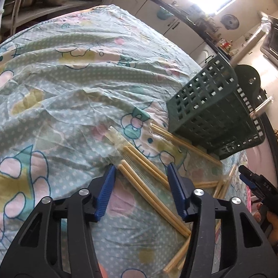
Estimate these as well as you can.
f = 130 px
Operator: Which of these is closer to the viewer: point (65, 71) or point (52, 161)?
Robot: Point (52, 161)
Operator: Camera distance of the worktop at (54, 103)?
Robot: Approximately 10.6 centimeters
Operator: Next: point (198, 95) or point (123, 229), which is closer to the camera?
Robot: Point (123, 229)
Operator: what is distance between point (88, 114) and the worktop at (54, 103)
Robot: Approximately 3.8 centimeters
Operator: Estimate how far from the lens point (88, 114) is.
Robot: Approximately 12.3 centimeters
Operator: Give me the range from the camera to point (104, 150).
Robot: Approximately 11.9 centimeters
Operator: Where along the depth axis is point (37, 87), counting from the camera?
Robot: Approximately 9.8 centimeters
